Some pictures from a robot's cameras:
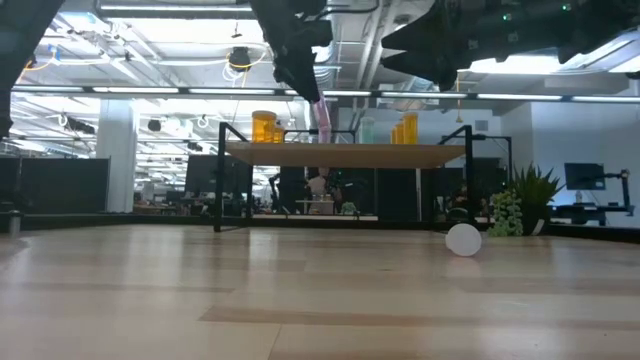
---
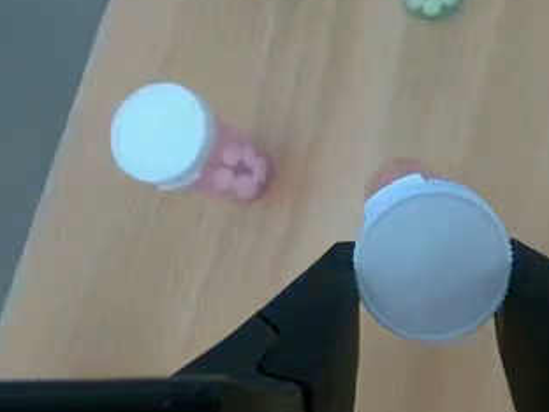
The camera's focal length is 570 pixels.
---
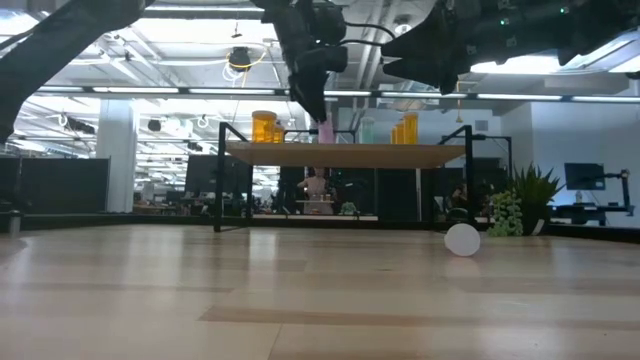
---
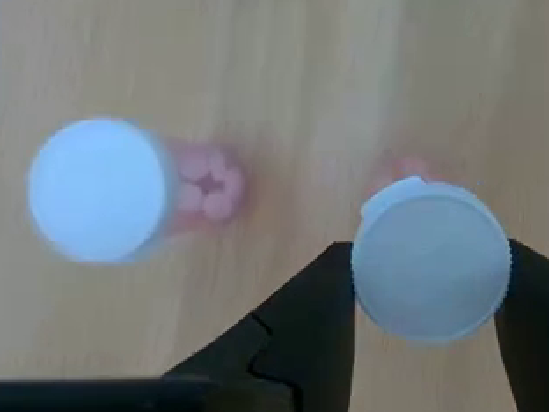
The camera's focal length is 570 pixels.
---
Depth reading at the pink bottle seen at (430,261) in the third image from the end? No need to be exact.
88 mm.
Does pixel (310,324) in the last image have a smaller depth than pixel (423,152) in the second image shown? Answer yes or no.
Yes.
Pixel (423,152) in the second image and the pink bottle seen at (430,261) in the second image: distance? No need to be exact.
108 mm.
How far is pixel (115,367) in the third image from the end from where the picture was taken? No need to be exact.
214 mm.
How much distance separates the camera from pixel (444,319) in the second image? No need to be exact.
89 mm.
